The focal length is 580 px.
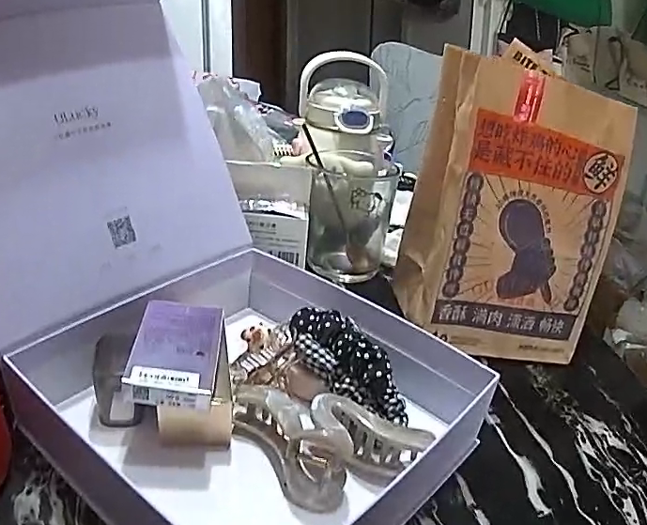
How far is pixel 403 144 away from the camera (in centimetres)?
96.8

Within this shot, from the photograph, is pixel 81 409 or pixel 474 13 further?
pixel 474 13

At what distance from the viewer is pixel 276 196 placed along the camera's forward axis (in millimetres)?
520

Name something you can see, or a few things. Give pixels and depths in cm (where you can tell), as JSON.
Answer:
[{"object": "glass cup", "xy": [351, 217]}, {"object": "black-and-white dotted scrunchie", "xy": [346, 353], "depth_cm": 36.3}, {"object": "printed brown paper bag", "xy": [516, 217], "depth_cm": 42.4}, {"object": "beige box", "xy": [196, 424], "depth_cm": 32.2}, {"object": "small purple carton", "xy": [177, 348], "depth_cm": 33.0}]

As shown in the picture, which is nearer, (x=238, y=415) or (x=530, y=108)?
(x=238, y=415)

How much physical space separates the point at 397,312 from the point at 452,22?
6.495ft

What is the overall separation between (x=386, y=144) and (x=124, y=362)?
15.69 inches

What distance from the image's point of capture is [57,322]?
0.335m

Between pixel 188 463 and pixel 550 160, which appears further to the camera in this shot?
pixel 550 160

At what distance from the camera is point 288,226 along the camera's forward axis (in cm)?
50.4

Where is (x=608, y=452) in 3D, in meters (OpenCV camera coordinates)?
(0.228, 0.126, 0.392)

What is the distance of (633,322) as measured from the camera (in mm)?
1628

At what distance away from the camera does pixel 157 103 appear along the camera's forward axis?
0.416 meters

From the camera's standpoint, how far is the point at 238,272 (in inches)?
18.05

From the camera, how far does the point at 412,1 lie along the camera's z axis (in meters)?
2.200

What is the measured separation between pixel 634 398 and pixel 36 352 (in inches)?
19.28

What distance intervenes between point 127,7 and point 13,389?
306mm

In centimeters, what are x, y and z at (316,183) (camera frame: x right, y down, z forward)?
(-0.4, -7.3, 53.7)
